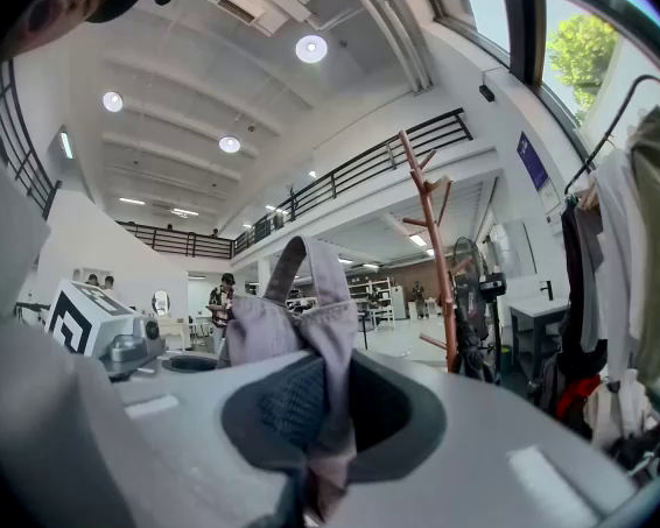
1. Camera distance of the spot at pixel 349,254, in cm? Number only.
467.8
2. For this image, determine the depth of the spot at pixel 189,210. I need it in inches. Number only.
231.2
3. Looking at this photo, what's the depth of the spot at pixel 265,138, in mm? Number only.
4527
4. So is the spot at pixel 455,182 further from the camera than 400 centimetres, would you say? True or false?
False.
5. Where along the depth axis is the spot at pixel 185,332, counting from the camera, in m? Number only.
3.169
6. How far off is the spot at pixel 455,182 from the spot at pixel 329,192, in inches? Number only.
90.9
